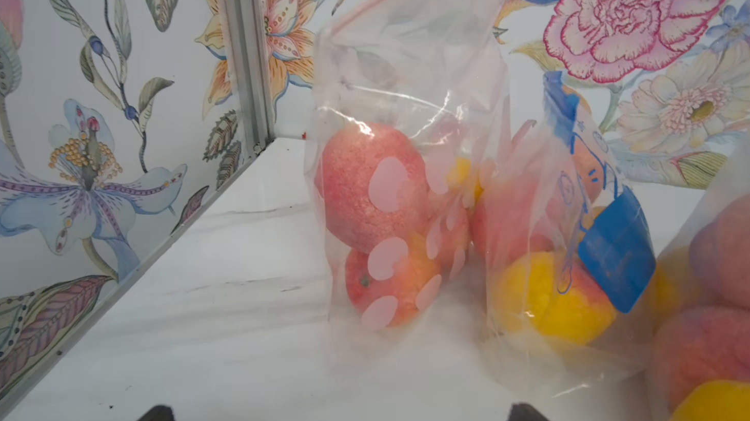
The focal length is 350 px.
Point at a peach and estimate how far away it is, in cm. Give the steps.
Pixel: (372, 184)
Endpoints: (355, 122), (387, 238)
Size in the image = √((387 − 355)² + (238 − 122)²) = 120 px
True size ≈ 5.6 cm
Depth = focal length × true size ÷ size in the image = 350 × 5.6 ÷ 120 = 16.3 cm
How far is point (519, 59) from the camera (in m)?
0.41
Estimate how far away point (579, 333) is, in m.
0.19
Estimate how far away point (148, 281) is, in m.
0.28
